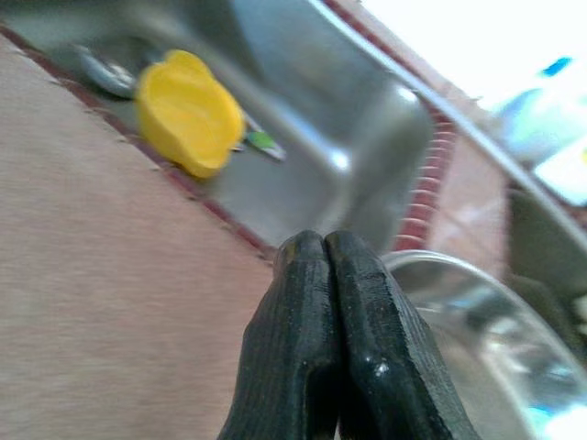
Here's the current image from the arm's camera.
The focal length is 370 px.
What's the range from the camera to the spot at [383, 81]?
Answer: 40.1 centimetres
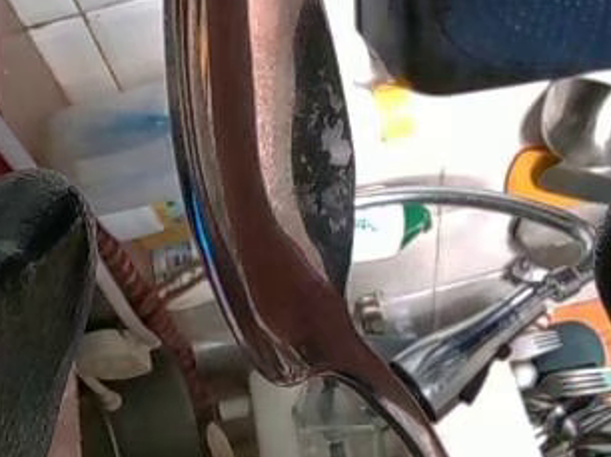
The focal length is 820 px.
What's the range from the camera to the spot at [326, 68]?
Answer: 21.5 centimetres
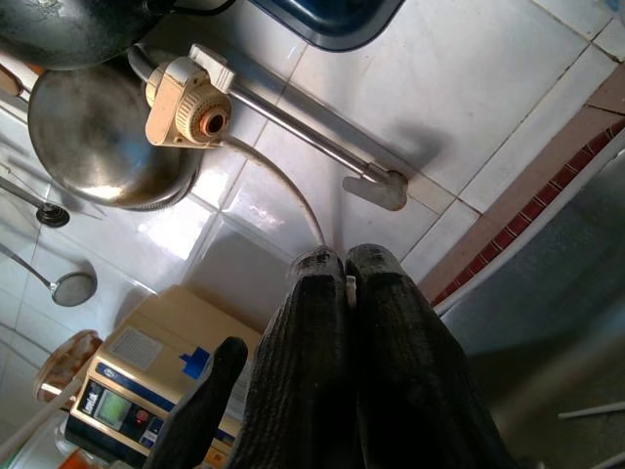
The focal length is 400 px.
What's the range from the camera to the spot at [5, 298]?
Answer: 71.6 centimetres
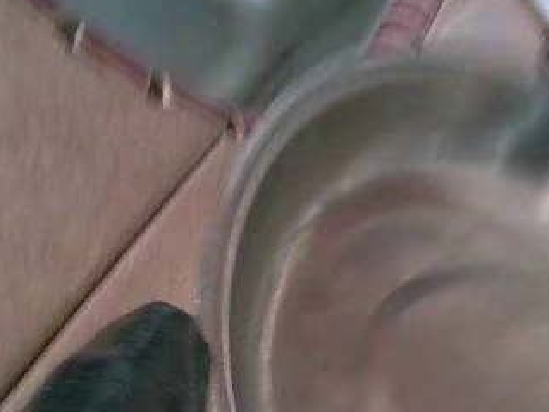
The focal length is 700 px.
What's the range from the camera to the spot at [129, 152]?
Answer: 14.0 centimetres
